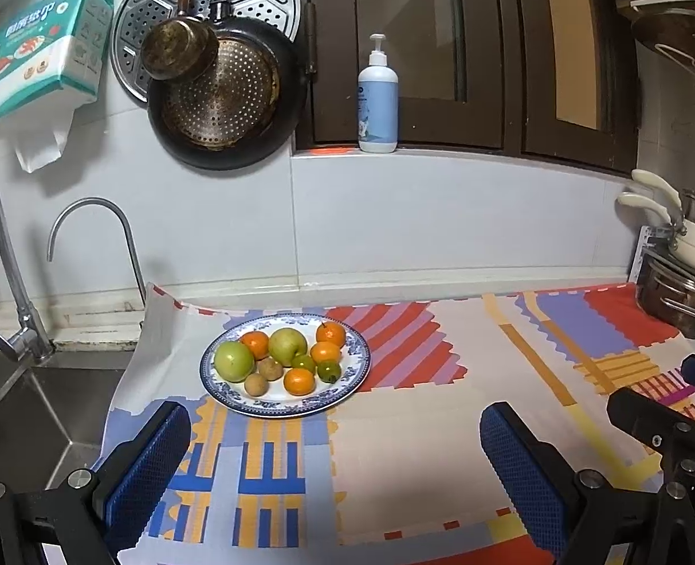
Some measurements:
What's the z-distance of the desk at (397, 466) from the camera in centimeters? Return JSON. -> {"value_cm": 29.8}
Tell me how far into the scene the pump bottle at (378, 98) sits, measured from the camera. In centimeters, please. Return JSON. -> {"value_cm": 46.0}
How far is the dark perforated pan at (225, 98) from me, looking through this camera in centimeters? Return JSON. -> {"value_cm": 39.3}
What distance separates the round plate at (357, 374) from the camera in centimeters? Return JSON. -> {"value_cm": 40.8}
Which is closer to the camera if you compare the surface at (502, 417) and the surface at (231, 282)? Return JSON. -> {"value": "surface at (502, 417)"}
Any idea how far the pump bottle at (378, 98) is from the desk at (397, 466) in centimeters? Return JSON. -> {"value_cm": 46.7}
